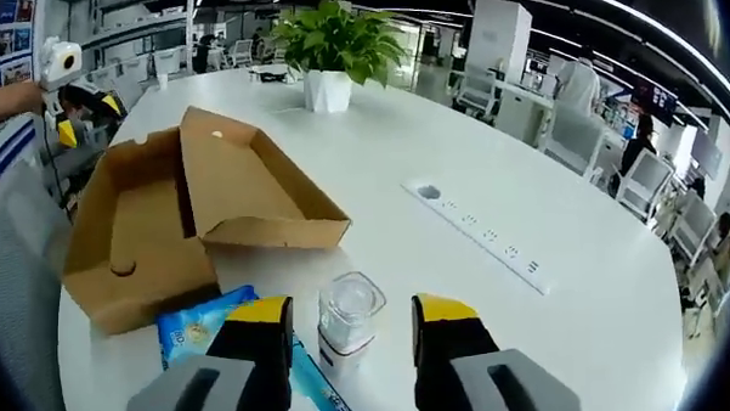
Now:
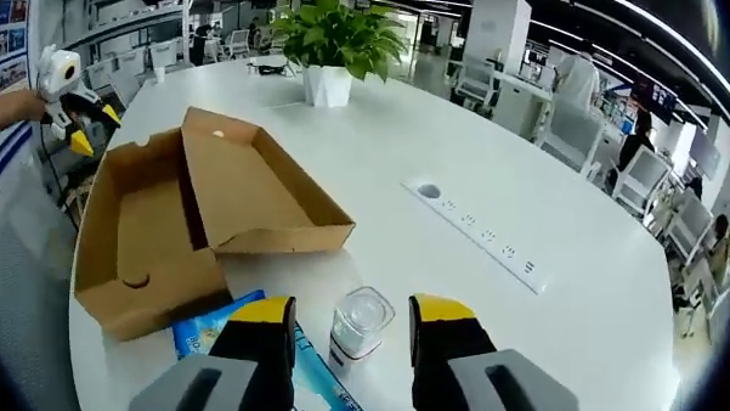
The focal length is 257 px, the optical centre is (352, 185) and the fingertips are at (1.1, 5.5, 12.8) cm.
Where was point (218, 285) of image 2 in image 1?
[207, 278]
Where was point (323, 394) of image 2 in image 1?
[312, 396]
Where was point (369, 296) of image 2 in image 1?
[359, 281]
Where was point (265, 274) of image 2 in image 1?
[258, 270]
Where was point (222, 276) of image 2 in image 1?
[213, 270]
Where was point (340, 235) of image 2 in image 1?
[335, 231]
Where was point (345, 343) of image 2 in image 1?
[333, 337]
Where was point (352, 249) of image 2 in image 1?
[348, 248]
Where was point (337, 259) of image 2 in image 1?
[333, 257]
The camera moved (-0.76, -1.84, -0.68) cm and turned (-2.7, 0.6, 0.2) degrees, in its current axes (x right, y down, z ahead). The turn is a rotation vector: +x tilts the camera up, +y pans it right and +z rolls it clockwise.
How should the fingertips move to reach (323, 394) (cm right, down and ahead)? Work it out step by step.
Same point in image 1: (312, 396)
Lens distortion: too large to triangulate
Depth by eye ≈ 14.6 cm
Right of the camera ≈ -2.2 cm
Down from the camera ≈ 15.8 cm
From the fingertips = (right, down, depth) - fingertips = (-2.2, 15.8, 14.6) - (1.1, 5.5, 12.8) = (-3.3, 10.3, 1.8) cm
Between the fingers? no
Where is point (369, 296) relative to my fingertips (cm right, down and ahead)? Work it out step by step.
Same point in image 1: (359, 281)
Lens distortion: too large to triangulate
Depth by eye ≈ 13.6 cm
Right of the camera ≈ 1.0 cm
Down from the camera ≈ 6.3 cm
From the fingertips = (right, down, depth) - fingertips = (1.0, 6.3, 13.6) - (1.1, 5.5, 12.8) = (-0.1, 0.8, 0.8) cm
Between the fingers? maybe
